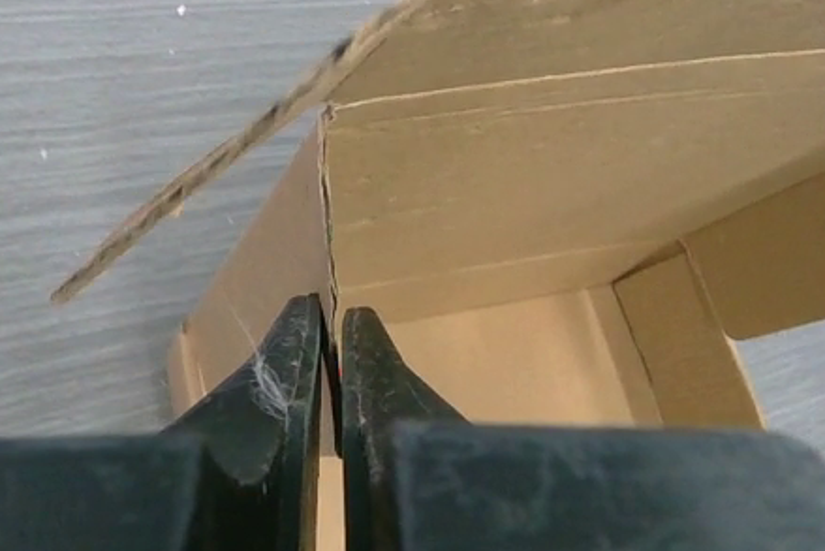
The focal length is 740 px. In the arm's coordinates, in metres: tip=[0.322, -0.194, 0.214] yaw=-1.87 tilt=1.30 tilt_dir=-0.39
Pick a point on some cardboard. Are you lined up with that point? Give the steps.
Cardboard: pixel (632, 141)
Where the gripper would land if it went straight down: (324, 312)
Offset right in the picture ~ 0.096 m
Offset up in the picture ~ 0.063 m
Picture right, in the arm's axes = (cos(yaw), sin(yaw)) = (cos(-1.87), sin(-1.87)) = (-0.295, -0.956)
Picture up, in the arm's axes = (-sin(yaw), cos(yaw)) = (0.956, -0.295)
Move = offset right * picture right + offset up * picture up = 0.096 * (-0.295, -0.956) + 0.063 * (0.956, -0.295) = (0.032, -0.110) m
New position = tip + move = (0.322, -0.194) + (0.032, -0.110) = (0.354, -0.304) m
Distance to move = sqrt(0.032**2 + (-0.110)**2) = 0.115 m
Lined up (within 0.02 m)? 0.115 >= 0.02, so no
